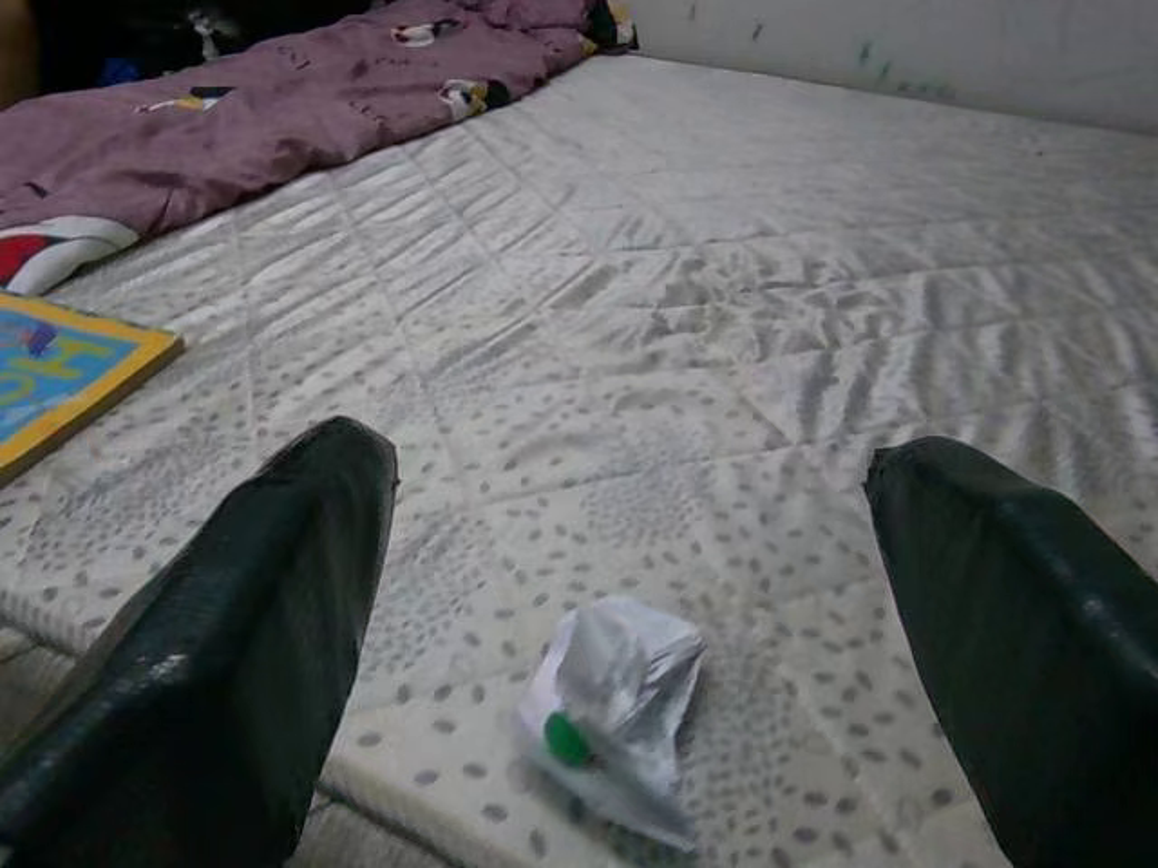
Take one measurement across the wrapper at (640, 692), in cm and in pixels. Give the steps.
Actual span ≈ 7.9 cm
Opposite edges: (591, 810), (674, 615)
Span in pixels = √((674 - 591)² + (810 - 615)²) = 212 px
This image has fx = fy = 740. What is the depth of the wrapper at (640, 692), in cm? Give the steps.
Distance from the camera = focal length × actual span / span in pixels = 740 × 7.9 / 212 = 27.6 cm
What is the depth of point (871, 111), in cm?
109.9
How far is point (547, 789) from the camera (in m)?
0.261
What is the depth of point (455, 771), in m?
0.265
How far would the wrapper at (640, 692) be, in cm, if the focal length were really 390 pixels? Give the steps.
Distance from the camera = focal length × actual span / span in pixels = 390 × 7.9 / 212 = 14.5 cm
